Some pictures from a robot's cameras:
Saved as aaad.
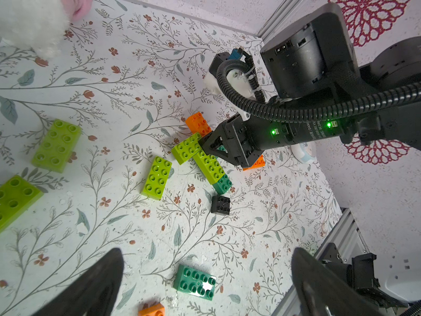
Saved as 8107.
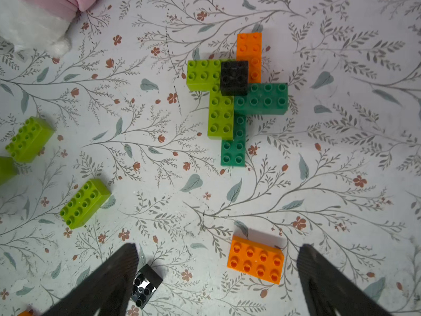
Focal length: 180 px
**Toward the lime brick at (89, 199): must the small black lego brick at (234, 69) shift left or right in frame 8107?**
left

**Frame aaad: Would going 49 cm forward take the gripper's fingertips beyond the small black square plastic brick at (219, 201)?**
yes

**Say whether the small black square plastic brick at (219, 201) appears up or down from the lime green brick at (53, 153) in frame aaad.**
down

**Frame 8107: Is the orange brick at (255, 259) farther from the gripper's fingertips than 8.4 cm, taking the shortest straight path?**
yes

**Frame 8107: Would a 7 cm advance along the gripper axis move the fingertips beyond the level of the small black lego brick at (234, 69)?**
no

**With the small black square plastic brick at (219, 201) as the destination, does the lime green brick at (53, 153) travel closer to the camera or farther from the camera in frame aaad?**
farther

